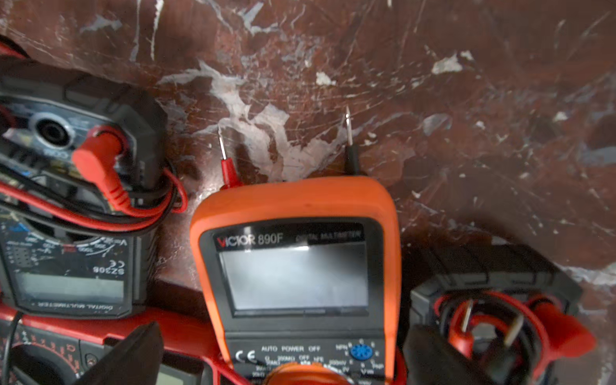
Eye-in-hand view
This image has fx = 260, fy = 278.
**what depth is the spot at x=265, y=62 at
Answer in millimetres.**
116 mm.

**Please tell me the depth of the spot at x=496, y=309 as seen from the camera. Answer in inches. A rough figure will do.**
5 in.

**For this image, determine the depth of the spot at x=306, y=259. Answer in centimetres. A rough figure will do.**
10 cm.

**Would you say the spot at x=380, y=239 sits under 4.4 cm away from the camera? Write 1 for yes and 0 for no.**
0

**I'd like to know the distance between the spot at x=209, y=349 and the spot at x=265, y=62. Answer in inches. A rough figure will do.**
6 in.

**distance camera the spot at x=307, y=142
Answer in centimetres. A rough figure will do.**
13 cm.

